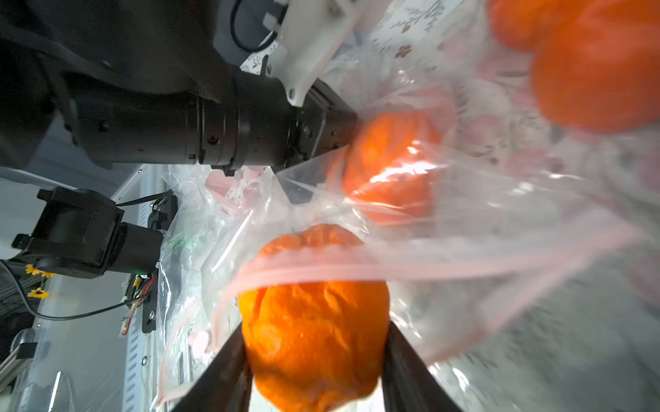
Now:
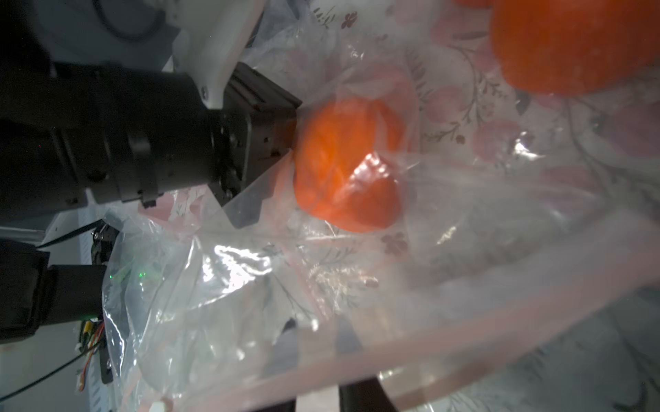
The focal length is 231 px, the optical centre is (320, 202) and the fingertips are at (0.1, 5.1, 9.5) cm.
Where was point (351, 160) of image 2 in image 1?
[397, 155]
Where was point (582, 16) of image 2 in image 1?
[606, 65]
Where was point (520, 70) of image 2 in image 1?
[553, 106]
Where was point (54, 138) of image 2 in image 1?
[198, 109]
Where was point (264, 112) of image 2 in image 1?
[335, 112]
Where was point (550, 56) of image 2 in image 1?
[579, 94]
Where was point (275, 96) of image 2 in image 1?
[341, 103]
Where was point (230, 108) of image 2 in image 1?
[308, 106]
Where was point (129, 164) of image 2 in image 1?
[233, 136]
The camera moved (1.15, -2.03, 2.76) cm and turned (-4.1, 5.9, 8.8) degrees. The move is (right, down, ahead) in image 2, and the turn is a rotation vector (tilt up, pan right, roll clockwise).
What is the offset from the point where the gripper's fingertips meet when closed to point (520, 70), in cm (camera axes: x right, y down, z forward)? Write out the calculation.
Match in image 1: (553, 106)
Lens distortion: small
Corrected for the turn = (553, 106) rotated by (4.1, -5.9, -8.8) degrees = (500, 64)
Parallax in x = 500 - 520 = -20 px
Pixels from centre = 500 - 320 = 180 px
Depth = (focal length * move right - pixels from centre * move ahead) / parallax = (231 * 1.15 - 180 * 2.76) / (-20) = (265.65 - 496.8) / (-20) = -231.15 / (-20) = 11.6 cm
Right of the camera ≈ 10.1 cm
Down from the camera ≈ -6.2 cm
From the fingertips = (right, down, depth) - fingertips = (10.1, -6.2, 11.6) - (0.1, 5.1, 9.5) = (10.0, -11.3, 2.1) cm
Is that point where the fingertips would close? no
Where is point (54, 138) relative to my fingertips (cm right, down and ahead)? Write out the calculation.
Match in image 1: (198, 109)
Lens distortion: small
Corrected for the turn = (198, 109) rotated by (4.1, -5.9, -8.8) degrees = (145, 106)
Parallax in x = 145 - 54 = 91 px
Pixels from centre = 145 - 320 = -175 px
Depth = (focal length * move right - pixels from centre * move ahead) / parallax = (231 * 1.15 - (-175) * 2.76) / 91 = (265.65 - (-483)) / 91 = 748.65 / 91 = 8.2 cm
Right of the camera ≈ -9.5 cm
Down from the camera ≈ -2.1 cm
From the fingertips = (right, down, depth) - fingertips = (-9.5, -2.1, 8.2) - (0.1, 5.1, 9.5) = (-9.6, -7.2, -1.3) cm
Is that point where the fingertips would close? no
